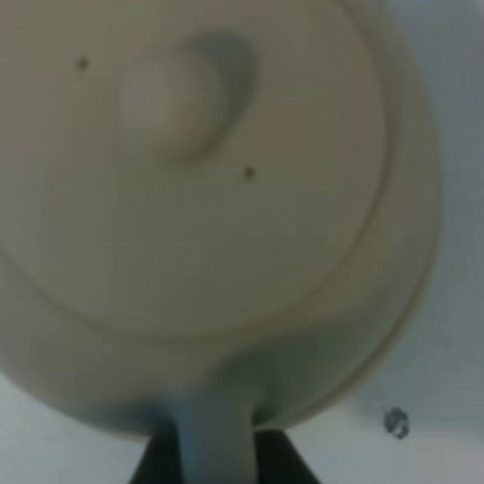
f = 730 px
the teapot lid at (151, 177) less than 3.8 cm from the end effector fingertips no
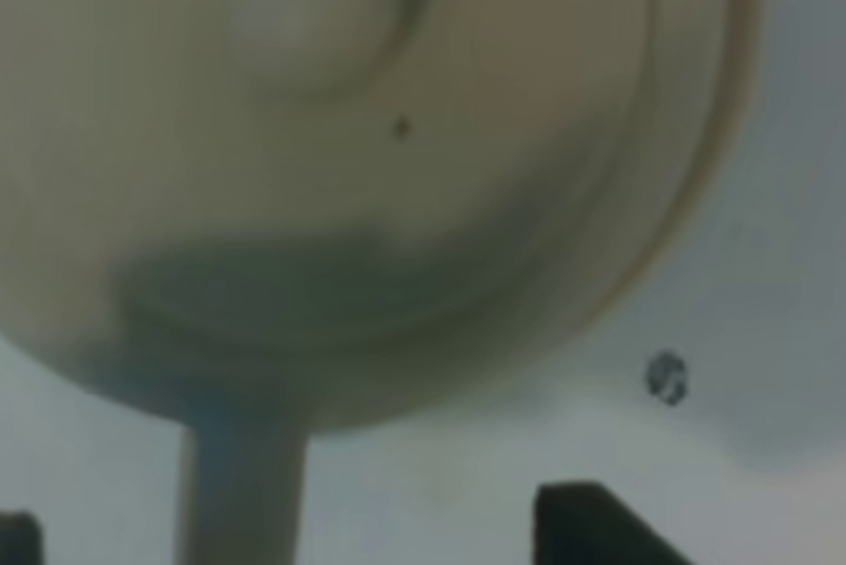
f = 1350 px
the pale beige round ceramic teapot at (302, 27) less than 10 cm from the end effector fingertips yes
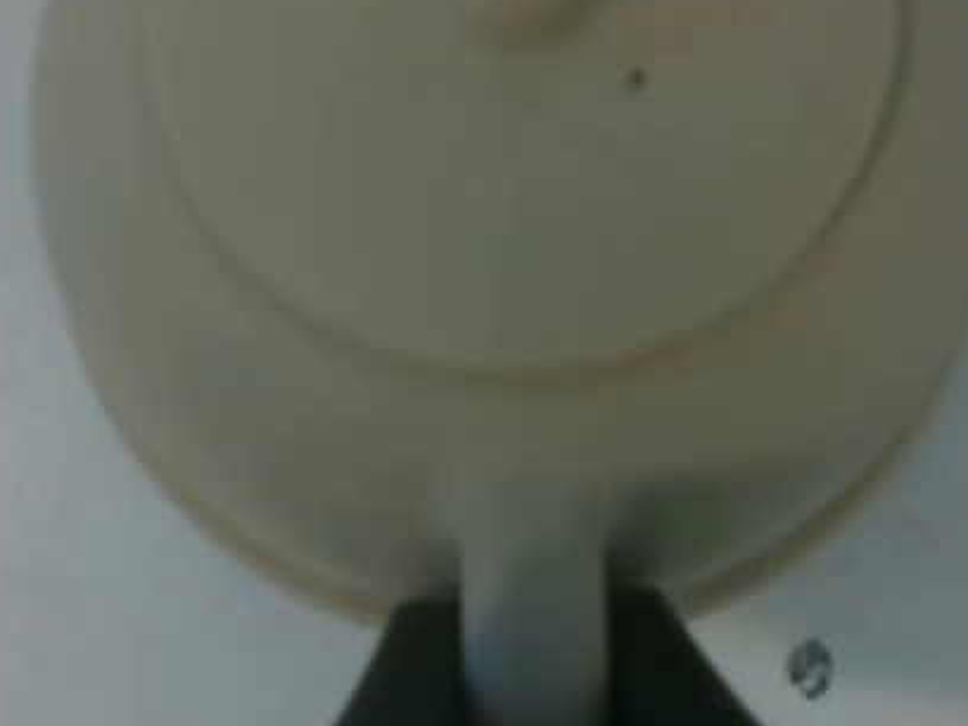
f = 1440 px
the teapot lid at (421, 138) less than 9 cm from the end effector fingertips yes
